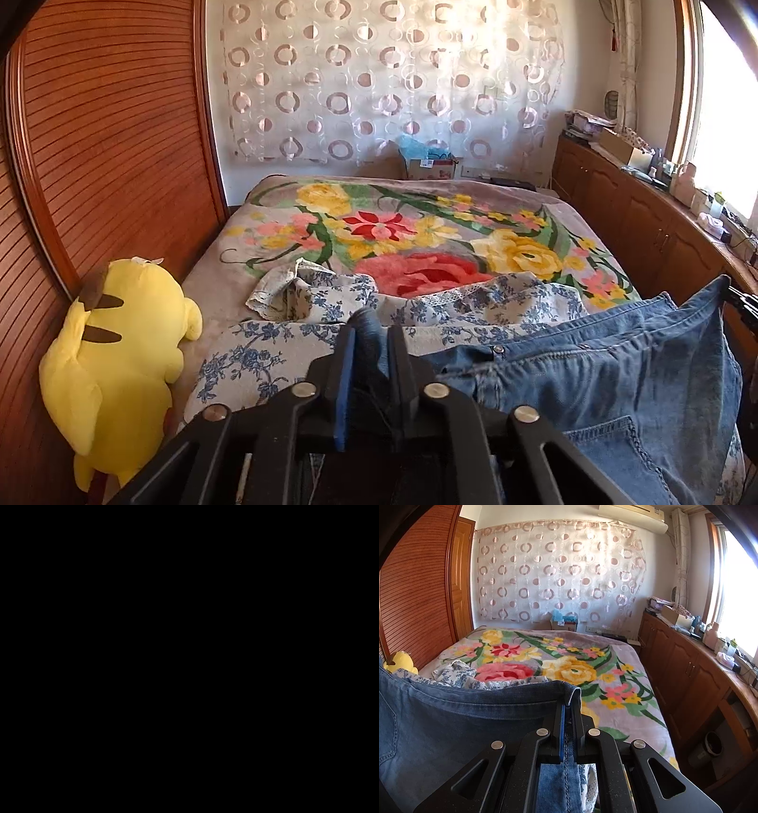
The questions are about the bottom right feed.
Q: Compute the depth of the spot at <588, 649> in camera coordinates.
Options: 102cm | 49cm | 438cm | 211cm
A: 102cm
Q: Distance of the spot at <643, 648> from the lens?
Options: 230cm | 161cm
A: 161cm
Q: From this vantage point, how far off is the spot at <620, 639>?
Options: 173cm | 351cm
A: 173cm
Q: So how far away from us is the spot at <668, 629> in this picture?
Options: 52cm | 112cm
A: 112cm
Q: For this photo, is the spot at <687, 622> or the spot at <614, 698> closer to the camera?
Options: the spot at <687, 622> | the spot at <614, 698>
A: the spot at <614, 698>
